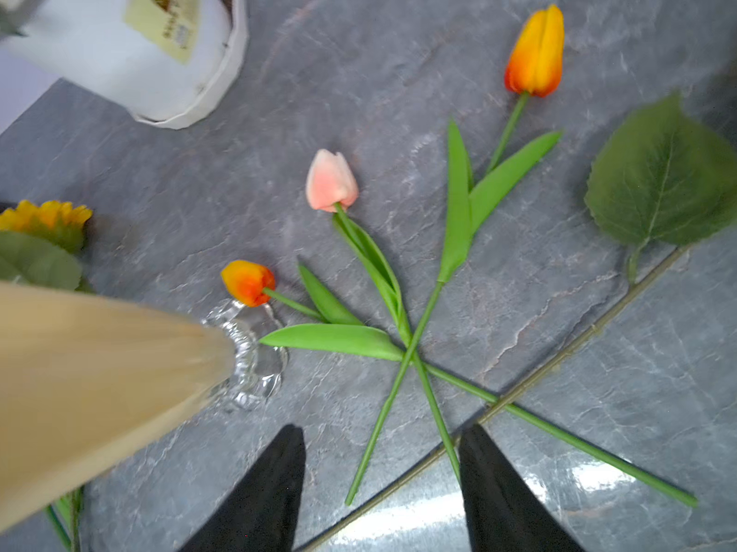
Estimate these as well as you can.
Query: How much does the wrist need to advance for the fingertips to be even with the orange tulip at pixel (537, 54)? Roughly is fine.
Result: Around 16 centimetres.
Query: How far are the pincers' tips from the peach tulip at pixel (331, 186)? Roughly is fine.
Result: Around 17 centimetres.
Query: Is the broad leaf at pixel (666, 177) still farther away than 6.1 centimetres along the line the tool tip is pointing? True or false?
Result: True.
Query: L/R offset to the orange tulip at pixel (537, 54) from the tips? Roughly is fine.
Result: Right: 9 centimetres.
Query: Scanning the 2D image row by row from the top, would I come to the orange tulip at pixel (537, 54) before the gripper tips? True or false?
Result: True.
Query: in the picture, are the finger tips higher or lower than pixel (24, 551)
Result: Higher.
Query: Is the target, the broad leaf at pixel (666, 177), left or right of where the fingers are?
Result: Right.
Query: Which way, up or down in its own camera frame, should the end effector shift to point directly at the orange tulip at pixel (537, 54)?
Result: Up.
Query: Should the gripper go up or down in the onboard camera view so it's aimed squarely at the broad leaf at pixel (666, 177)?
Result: Up.
